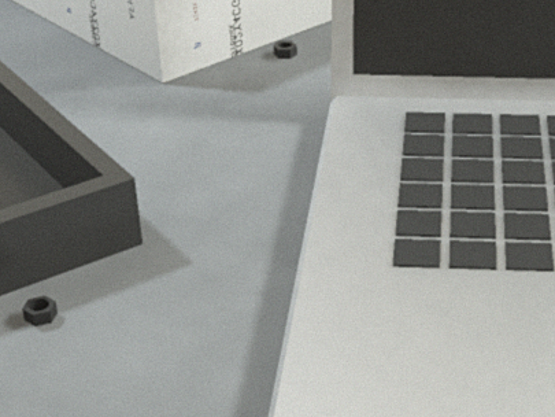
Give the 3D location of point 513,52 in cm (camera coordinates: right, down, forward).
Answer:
(9.7, -6.4, 52.6)

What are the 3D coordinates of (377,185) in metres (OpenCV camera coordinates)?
(0.037, -0.008, 0.476)

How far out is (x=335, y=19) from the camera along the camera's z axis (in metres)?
0.53

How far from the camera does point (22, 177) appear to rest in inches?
20.13

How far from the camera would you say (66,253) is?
45.5 centimetres

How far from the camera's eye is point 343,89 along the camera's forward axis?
0.54 meters

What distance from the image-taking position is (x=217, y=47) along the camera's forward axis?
59.6cm

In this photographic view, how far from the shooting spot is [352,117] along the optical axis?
0.52 meters

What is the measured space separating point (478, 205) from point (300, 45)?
18.2 cm

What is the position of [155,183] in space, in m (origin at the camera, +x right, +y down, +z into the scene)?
(-0.047, -0.010, 0.509)

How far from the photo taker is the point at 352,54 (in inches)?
21.07

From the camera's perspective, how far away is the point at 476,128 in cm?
50.9

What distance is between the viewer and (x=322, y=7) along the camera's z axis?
62.9 centimetres
